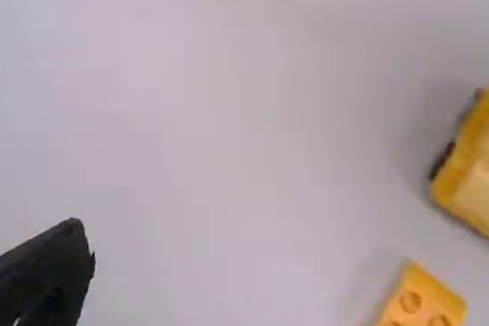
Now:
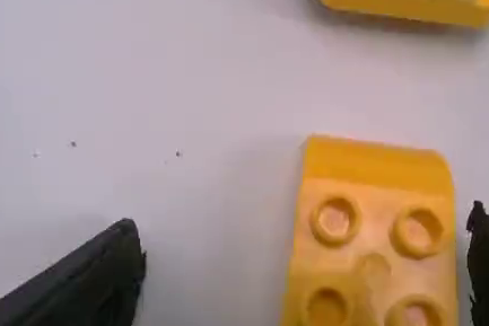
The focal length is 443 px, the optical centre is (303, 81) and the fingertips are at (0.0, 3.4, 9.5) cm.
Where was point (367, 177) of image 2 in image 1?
[430, 293]
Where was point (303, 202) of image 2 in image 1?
[400, 289]
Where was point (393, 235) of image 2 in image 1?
[431, 320]
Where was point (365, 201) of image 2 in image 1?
[425, 301]
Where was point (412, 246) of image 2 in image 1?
out of view
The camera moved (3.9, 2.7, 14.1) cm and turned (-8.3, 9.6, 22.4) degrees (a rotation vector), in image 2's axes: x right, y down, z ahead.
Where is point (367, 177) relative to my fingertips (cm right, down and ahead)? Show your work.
Match in image 1: (430, 293)
Lens distortion: small, but the parallax is too slight for a reliable depth
Estimated depth: about 9.0 cm
Right of the camera = (x - centre x) * depth / focal length = (367 - 303) * 9.0 / 443 = 1.3 cm
Down from the camera = (y - centre y) * depth / focal length = (177 - 81) * 9.0 / 443 = 2.0 cm
From the fingertips = (right, down, depth) - fingertips = (1.3, 2.0, 9.0) - (0.0, 3.4, 9.5) = (1.3, -1.4, -0.5) cm
Between the fingers? maybe
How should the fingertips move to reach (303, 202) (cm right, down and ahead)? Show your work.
Match in image 1: (400, 289)
Lens distortion: small
With the camera's turn undone = (400, 289) rotated by (8.3, -9.6, -22.4) degrees = (377, 177)
Parallax in x = 377 - 303 = 74 px
Pixels from centre = 377 - 303 = 74 px
Depth = (focal length * move right - pixels from centre * move ahead) / parallax = (443 * 3.9 - 74 * 14.1) / 74 = (1727.7 - 1043.4) / 74 = 684.3 / 74 = 9.2 cm
Right of the camera = (x - centre x) * depth / focal length = (303 - 303) * 9.2 / 443 = 0.0 cm
Down from the camera = (y - centre y) * depth / focal length = (202 - 81) * 9.2 / 443 = 2.5 cm
From the fingertips = (right, down, depth) - fingertips = (0.0, 2.5, 9.2) - (0.0, 3.4, 9.5) = (0.0, -0.9, -0.3) cm
Between the fingers? yes
